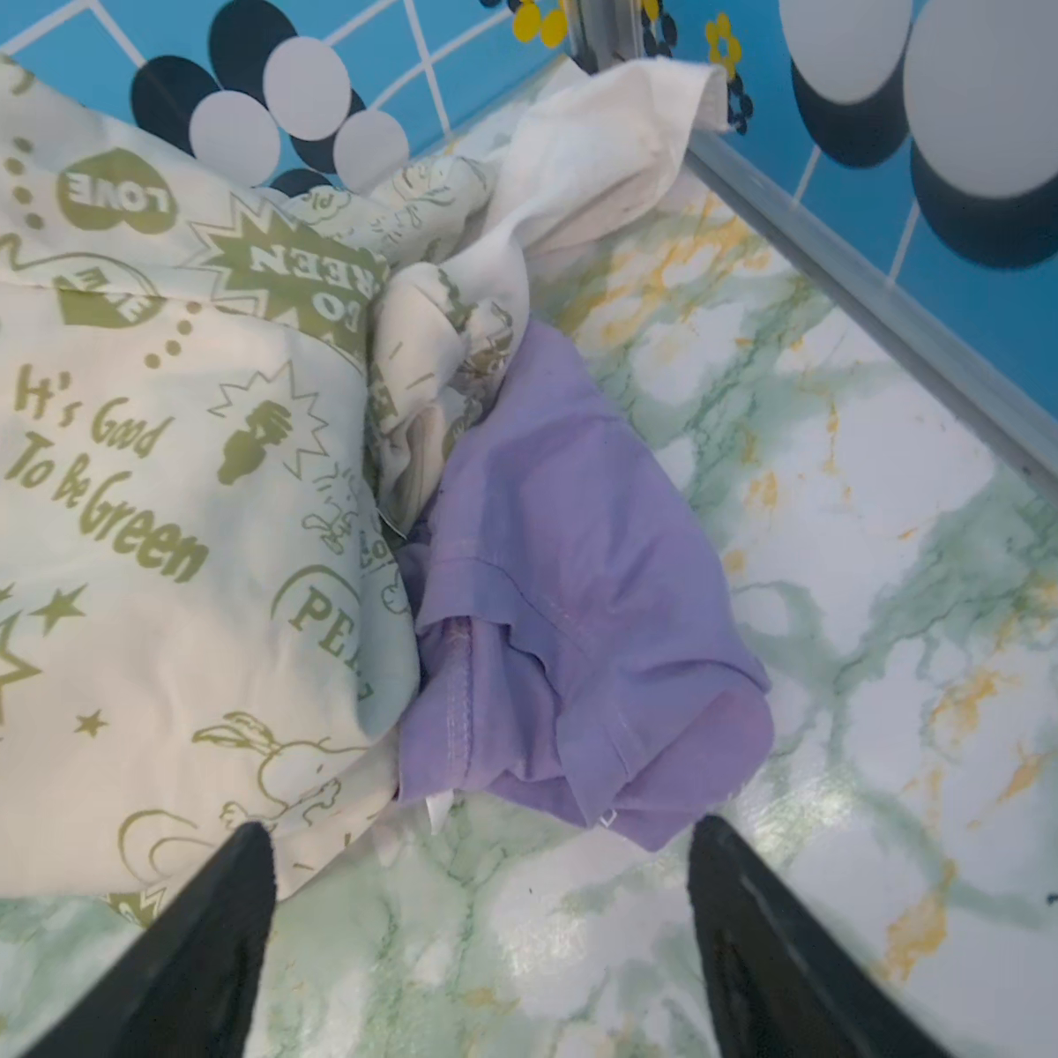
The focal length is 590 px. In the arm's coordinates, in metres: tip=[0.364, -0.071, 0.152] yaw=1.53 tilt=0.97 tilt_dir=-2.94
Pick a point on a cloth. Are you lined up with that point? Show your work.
Cloth: pixel (574, 588)
Where the gripper would land if lowered vertically: (599, 837)
Offset right in the picture ≈ 0.005 m (measured in the arm's xy plane; from this camera angle, the point appears left of the landing spot)
Offset up in the picture ≈ 0.075 m
Picture right, in the arm's axes = (cos(yaw), sin(yaw)) = (cos(1.53), sin(1.53)) = (0.041, 0.999)
Picture up, in the arm's axes = (-sin(yaw), cos(yaw)) = (-0.999, 0.041)
Move = offset right × picture right + offset up × picture up = 0.005 × (0.041, 0.999) + 0.075 × (-0.999, 0.041) = (-0.075, 0.008) m
Target = tip + move = (0.364, -0.071) + (-0.075, 0.008) = (0.289, -0.063) m
Distance to move = √((-0.075)² + 0.008²) = 0.075 m
Lined up (within 0.02 m)? 0.075 ≥ 0.02, so no
